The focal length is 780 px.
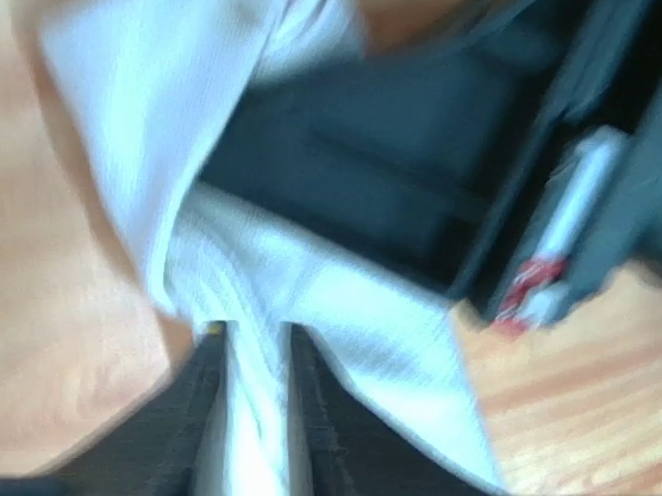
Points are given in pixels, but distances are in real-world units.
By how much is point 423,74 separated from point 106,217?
3.61 inches

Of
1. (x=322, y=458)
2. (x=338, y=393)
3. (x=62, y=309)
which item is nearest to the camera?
(x=322, y=458)

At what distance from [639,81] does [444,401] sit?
13.7 centimetres

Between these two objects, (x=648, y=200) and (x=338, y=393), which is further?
(x=648, y=200)

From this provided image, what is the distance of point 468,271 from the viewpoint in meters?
0.187

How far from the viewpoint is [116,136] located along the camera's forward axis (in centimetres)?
18.6

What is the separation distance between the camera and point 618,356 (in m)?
0.322

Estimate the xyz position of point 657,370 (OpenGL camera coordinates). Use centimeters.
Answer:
(13.6, -5.1, -33.6)

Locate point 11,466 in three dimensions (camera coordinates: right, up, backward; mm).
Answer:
(-90, -61, -209)

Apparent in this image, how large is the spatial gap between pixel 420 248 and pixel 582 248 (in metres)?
0.039

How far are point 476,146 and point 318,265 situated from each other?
0.068 meters

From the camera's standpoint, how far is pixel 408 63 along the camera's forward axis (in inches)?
7.13

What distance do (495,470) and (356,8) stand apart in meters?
0.180

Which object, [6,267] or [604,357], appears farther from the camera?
[604,357]

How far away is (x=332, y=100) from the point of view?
0.617ft

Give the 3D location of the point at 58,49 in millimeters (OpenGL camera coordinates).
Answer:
(-67, 49, -185)

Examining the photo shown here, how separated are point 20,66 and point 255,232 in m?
0.079

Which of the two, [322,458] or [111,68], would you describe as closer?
[322,458]

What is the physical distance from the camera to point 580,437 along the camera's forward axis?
1.056ft

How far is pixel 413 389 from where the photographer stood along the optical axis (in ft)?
0.880

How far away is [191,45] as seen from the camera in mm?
184

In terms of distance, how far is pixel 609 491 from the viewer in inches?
13.36

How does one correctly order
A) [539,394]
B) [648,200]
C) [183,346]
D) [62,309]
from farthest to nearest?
1. [539,394]
2. [183,346]
3. [62,309]
4. [648,200]
